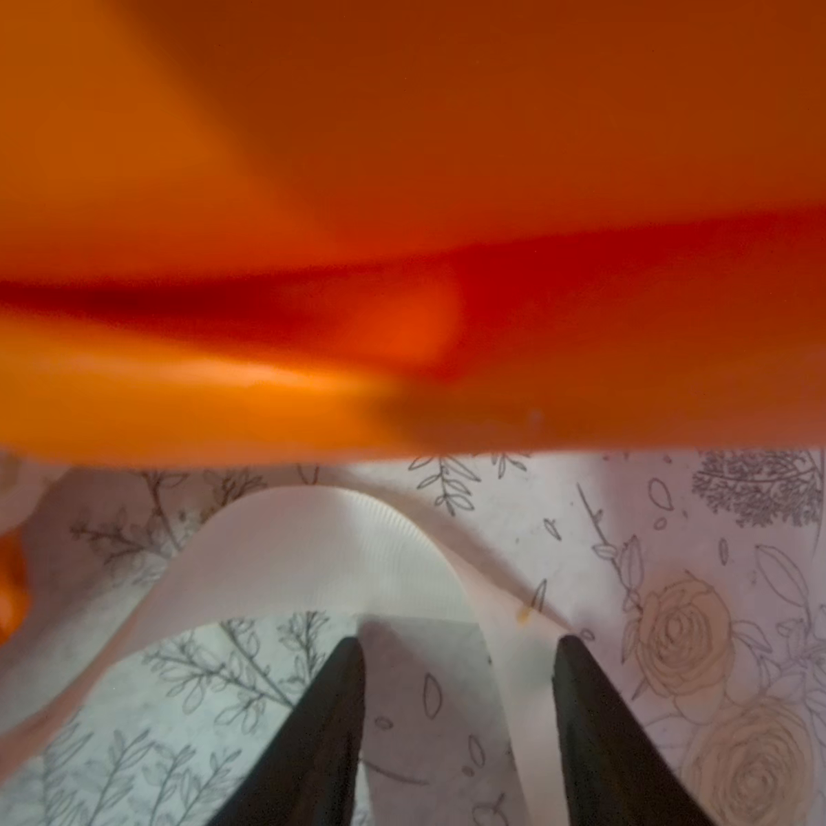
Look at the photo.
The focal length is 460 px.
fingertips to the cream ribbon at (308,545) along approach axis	1.1 centimeters.
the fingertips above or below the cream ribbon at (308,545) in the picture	Below.
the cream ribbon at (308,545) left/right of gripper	Left.
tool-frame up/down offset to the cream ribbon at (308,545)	2.0 centimeters up.
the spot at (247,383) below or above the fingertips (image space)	Above.
